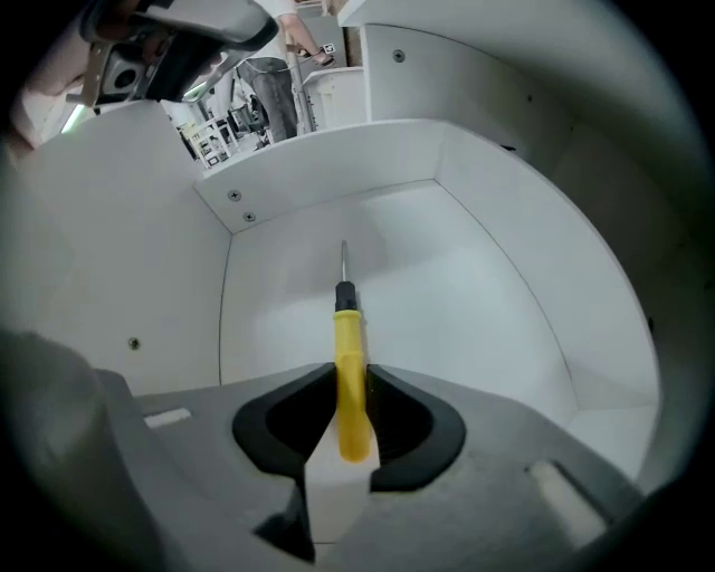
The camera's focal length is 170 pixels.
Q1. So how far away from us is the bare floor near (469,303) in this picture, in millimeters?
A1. ~121 mm

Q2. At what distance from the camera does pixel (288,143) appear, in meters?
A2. ~0.126 m

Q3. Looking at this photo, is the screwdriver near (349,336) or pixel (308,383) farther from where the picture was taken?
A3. the screwdriver near (349,336)

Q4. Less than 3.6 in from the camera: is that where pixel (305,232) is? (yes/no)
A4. no

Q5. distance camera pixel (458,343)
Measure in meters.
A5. ~0.108 m

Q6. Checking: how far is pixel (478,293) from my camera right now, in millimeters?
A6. ~124 mm

